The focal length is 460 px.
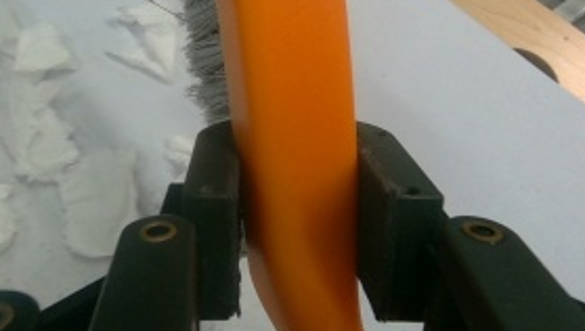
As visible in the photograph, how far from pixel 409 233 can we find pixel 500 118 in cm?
25.2

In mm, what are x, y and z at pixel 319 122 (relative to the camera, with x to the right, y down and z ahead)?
(5, -8, 85)

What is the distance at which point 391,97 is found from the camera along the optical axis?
0.951 feet

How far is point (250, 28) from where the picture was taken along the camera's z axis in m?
0.08

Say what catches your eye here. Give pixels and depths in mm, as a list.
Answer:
- stiff orange brush handle [284,38]: 80 mm

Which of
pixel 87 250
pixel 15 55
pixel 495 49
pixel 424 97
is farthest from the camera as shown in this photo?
pixel 495 49

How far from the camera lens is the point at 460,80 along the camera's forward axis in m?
0.31

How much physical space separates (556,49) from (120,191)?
13.78 inches

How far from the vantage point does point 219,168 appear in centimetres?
8.4

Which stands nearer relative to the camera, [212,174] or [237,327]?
[212,174]

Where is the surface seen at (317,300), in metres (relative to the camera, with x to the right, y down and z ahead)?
(0.005, 0.027, 0.093)

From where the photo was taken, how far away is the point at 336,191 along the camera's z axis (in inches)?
3.49

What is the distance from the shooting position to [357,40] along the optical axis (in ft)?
1.01

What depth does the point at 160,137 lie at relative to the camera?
243mm

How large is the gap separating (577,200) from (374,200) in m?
0.25

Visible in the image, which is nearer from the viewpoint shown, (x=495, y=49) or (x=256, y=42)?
(x=256, y=42)

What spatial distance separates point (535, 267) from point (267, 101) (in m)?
0.05

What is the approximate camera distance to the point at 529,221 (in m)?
0.27
